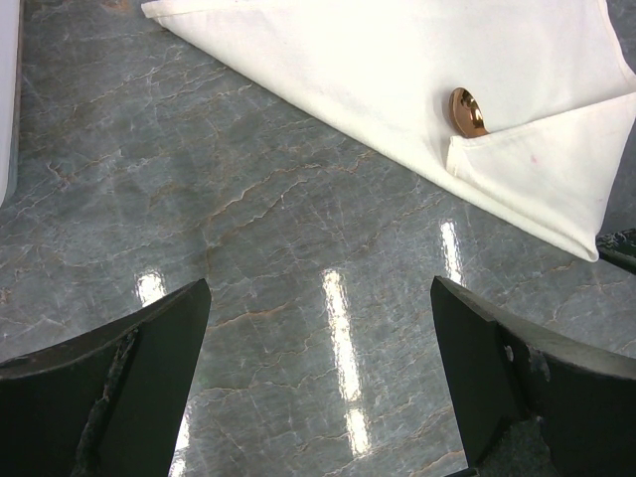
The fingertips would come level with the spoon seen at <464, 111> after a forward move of 23.5 centimetres.
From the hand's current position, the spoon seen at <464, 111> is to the right.
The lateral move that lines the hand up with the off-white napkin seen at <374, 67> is 4.9 centimetres right.
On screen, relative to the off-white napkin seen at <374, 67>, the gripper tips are lower.
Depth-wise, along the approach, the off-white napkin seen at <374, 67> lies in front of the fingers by 26.8 centimetres.
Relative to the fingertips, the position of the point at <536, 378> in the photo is lower.
